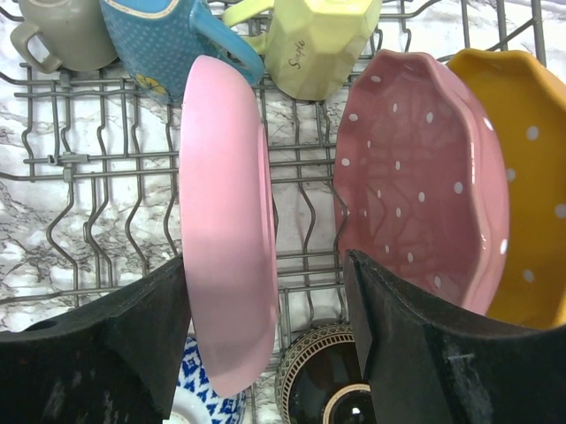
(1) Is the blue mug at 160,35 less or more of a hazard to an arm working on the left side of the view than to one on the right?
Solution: More.
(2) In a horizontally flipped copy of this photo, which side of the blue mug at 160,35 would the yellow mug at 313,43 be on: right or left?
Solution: Left.
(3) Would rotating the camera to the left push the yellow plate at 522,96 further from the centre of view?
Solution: Yes.
